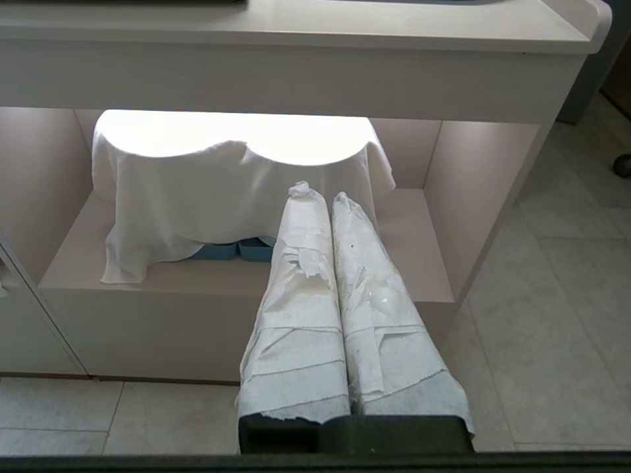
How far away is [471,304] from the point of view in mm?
1327

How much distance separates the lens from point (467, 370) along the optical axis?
3.894 feet

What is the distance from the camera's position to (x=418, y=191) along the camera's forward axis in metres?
1.076

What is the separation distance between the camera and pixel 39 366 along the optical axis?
3.358 ft

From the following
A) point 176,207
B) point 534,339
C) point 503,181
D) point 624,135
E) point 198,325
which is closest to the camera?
point 503,181

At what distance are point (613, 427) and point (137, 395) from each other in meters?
1.224

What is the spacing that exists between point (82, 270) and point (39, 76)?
1.475 feet

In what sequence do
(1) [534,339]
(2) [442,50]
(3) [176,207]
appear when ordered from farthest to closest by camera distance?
(1) [534,339] > (3) [176,207] > (2) [442,50]

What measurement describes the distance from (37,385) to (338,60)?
1113 millimetres

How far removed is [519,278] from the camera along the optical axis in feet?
4.625

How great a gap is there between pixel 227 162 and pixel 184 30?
293 mm

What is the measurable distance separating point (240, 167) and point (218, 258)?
0.223 m

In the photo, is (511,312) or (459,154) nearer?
(459,154)

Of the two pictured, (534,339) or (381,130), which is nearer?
(381,130)

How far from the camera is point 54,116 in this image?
2.744 ft

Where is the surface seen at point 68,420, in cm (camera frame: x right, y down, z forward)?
(-61.1, 45.6, 101.5)

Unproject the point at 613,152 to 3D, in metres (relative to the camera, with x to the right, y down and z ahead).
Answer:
(1.277, -0.360, 1.895)

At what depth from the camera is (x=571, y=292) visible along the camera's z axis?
55.06 inches

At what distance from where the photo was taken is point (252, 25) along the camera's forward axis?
474 millimetres

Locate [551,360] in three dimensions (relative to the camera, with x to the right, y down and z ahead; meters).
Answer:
(0.664, 0.350, 1.237)

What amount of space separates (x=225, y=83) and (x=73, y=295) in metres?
0.573

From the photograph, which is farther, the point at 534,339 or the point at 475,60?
the point at 534,339

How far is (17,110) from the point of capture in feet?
2.367
